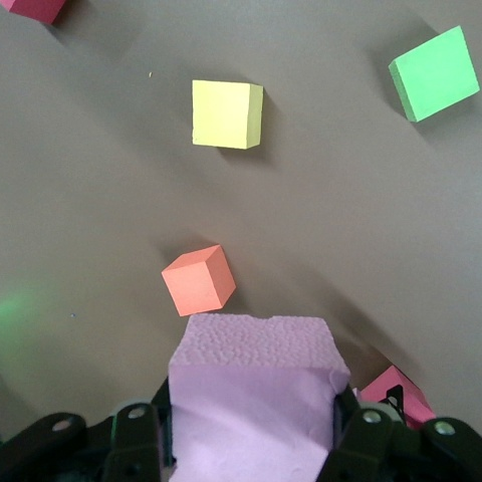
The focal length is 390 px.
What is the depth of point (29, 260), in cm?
56.8
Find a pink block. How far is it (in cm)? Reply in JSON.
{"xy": [418, 412], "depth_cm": 46.8}
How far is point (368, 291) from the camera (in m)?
0.489
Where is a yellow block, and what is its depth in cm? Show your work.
Location: (226, 117)
Opposite edges: (224, 147), (228, 83)
Size in pixels = √((228 − 224)² + (147 − 83)²) = 64 px
True size ≈ 6.2 cm
Distance = focal length × true size / size in pixels = 390 × 6.2 / 64 = 37.8 cm
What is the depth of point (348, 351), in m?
0.520
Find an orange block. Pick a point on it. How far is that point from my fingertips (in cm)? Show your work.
Where the fingertips would meet: pixel (259, 392), depth ≈ 16.4 cm
Orange block: pixel (199, 280), depth ≈ 45.9 cm
Ahead = object depth − fingertip depth = 45.9 − 16.4 = 29.5 cm
Right of the fingertips ≈ -9.0 cm
Down from the fingertips ≈ -2.1 cm
Total distance = √(ahead² + right² + down²) = √(29.5² + (-9.0)² + (-2.1)²) = 30.9 cm
